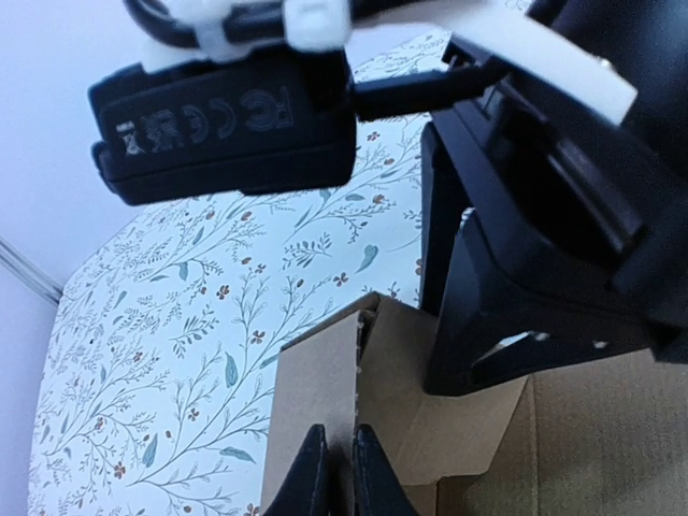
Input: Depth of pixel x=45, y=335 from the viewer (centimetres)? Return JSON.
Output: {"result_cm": 52.5}
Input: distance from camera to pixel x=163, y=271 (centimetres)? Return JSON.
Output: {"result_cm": 42.6}
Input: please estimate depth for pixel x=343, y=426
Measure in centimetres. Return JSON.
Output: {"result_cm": 9.1}
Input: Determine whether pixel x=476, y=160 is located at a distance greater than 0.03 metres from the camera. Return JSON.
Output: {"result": true}
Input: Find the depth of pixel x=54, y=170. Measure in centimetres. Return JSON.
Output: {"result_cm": 48.0}
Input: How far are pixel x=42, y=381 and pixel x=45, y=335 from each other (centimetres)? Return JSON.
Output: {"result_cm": 14.1}
